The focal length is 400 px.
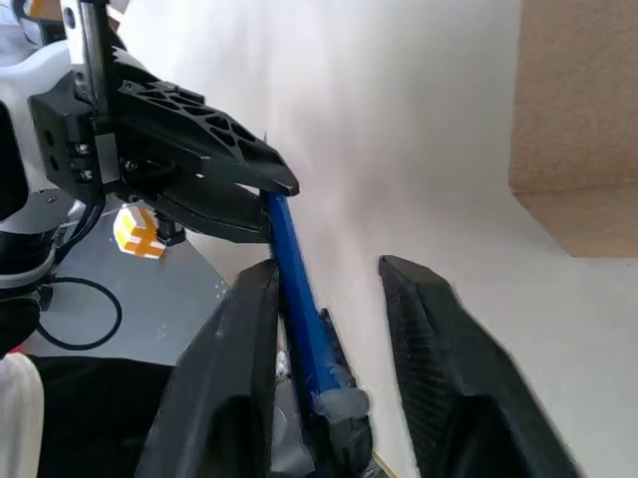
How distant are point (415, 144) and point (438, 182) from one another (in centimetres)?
2.3

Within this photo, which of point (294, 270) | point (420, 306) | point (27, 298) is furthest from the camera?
point (27, 298)

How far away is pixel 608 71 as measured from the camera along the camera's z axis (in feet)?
0.240

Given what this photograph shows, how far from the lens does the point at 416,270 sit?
8.5 cm

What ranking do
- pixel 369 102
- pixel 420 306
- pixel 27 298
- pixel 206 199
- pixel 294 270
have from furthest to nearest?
1. pixel 27 298
2. pixel 369 102
3. pixel 206 199
4. pixel 294 270
5. pixel 420 306

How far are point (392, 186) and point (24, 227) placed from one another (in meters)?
0.217

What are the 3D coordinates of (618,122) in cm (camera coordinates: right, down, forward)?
(5.6, -2.1, 7.1)

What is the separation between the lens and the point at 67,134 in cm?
12.8

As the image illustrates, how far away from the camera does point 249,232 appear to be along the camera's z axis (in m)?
0.125

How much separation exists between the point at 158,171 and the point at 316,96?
0.380ft

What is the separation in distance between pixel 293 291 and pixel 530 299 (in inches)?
3.15

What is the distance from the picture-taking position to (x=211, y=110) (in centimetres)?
13.6

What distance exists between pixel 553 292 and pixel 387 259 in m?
0.064

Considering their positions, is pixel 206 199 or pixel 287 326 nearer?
pixel 287 326

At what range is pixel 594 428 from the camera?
10.6 cm

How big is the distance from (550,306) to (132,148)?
0.496 feet

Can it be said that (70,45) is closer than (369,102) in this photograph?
Yes

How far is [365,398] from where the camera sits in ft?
0.260

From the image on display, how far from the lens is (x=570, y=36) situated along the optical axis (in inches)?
3.09

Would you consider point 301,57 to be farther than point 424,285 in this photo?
Yes

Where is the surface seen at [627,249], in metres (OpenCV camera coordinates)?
(0.084, 0.003, 0.103)

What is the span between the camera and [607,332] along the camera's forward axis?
10.9 centimetres

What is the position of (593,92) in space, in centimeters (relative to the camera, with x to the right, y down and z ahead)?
(5.4, -2.8, 7.4)
